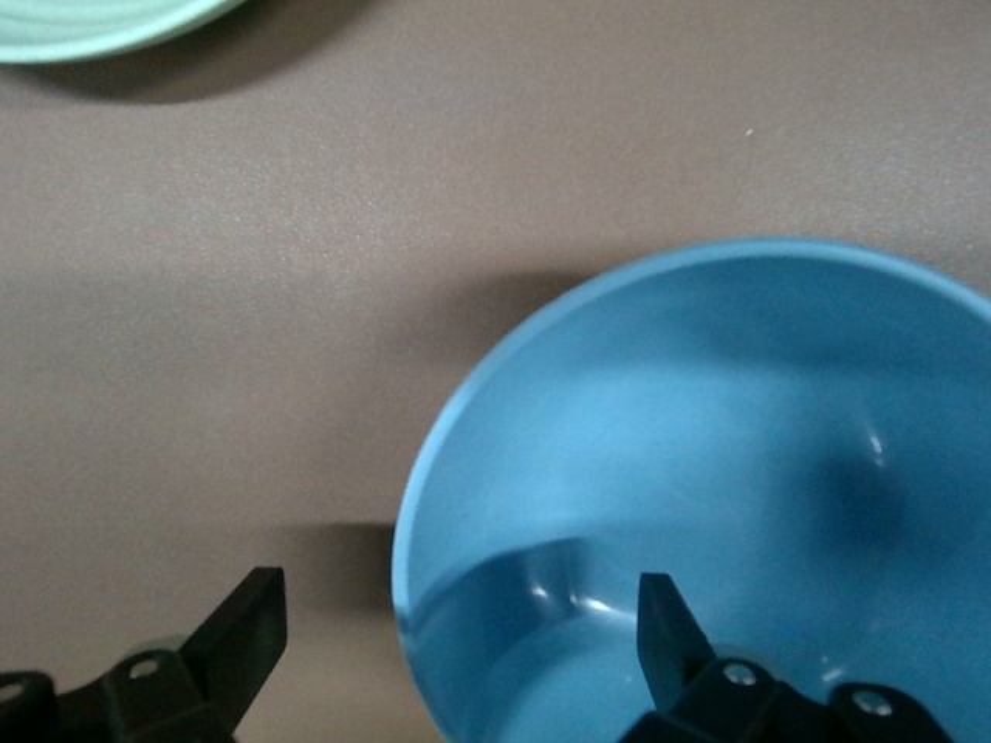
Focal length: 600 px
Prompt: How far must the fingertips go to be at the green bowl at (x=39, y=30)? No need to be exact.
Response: About 0.18 m.

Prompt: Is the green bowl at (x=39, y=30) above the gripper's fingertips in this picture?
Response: Yes.

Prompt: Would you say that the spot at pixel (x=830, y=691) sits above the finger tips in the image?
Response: No.

